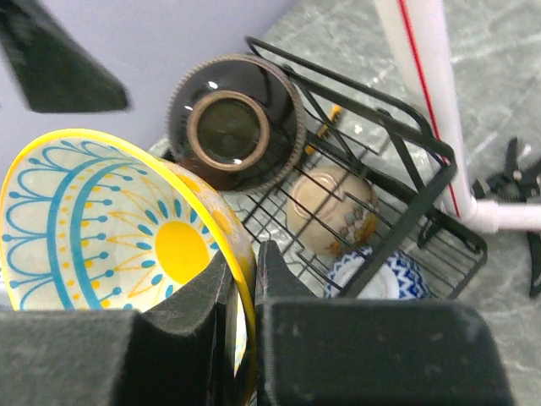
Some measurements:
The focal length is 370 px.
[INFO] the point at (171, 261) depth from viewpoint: 18 centimeters.
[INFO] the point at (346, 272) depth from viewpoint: 38 centimeters.
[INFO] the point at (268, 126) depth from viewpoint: 25 centimeters.
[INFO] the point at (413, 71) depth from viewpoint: 18 centimeters.
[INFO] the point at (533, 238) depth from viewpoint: 37 centimeters.
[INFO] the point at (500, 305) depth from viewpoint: 37 centimeters.
